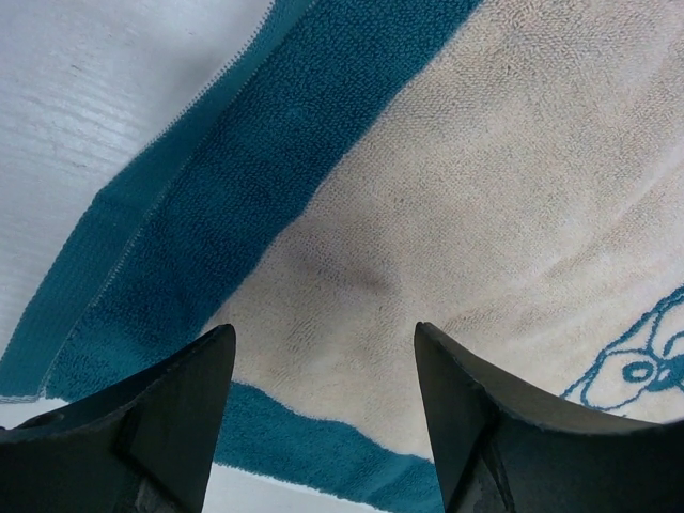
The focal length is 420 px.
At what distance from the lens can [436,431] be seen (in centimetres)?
12.0

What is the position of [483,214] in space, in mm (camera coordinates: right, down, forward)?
(53, -18, 165)

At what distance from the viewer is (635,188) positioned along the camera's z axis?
17.6 cm

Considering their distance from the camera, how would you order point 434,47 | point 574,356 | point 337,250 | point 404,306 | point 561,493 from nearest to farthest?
point 561,493, point 434,47, point 337,250, point 404,306, point 574,356

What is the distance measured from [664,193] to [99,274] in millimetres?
228

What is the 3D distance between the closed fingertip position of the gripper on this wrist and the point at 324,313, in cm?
2.3

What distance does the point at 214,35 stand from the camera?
0.116m

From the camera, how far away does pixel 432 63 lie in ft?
0.435

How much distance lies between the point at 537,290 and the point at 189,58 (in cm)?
16.8

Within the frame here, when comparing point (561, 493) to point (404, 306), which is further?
point (404, 306)

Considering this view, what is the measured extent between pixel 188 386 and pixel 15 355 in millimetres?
87

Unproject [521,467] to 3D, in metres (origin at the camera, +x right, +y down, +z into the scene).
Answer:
(0.027, 0.032, 0.065)

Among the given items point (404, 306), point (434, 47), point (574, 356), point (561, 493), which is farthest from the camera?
point (574, 356)

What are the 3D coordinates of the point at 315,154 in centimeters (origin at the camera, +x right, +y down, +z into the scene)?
(-1.1, -3.5, 13.8)

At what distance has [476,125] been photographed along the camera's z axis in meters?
0.146

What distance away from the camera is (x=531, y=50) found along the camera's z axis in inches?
5.43

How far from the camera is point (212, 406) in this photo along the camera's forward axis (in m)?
0.120

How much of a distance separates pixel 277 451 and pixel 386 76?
17.6 centimetres

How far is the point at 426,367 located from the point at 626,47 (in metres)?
0.132

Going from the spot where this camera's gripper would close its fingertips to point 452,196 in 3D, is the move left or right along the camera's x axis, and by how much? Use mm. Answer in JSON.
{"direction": "right", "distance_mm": 47}

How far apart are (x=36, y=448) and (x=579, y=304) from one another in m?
0.215

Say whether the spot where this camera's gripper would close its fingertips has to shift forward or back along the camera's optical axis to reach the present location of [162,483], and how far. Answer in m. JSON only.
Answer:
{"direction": "back", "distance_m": 0.061}

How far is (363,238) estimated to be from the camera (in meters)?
0.158

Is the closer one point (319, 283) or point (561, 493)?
point (561, 493)

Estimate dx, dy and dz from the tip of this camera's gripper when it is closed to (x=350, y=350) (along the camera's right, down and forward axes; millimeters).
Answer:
(9, 15, 35)

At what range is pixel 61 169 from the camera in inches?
4.86
